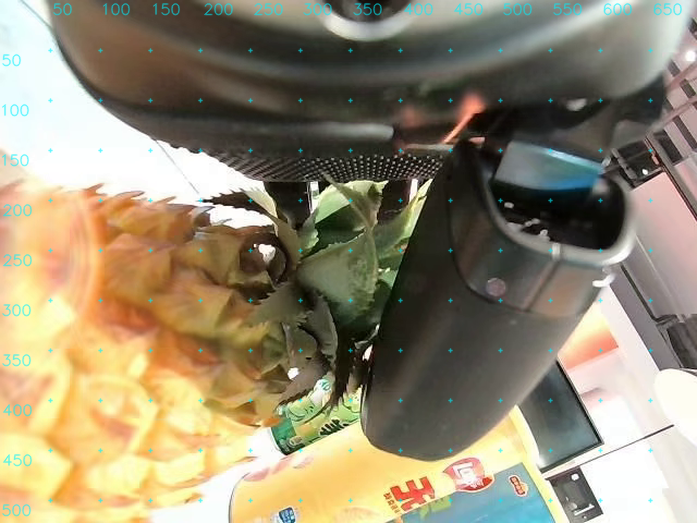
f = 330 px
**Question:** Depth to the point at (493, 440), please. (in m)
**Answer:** Estimated at 0.207 metres.

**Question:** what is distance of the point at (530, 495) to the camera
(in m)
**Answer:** Somewhere near 0.212 metres.

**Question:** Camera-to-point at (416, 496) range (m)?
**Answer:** Roughly 0.211 metres from the viewpoint.

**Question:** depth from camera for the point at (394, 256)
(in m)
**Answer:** The point at (394, 256) sits about 0.095 metres away.

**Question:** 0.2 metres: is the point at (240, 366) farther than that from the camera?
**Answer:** no

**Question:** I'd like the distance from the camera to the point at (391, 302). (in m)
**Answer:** The camera is 0.075 metres from the point at (391, 302).

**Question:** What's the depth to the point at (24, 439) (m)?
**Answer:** Roughly 0.063 metres.

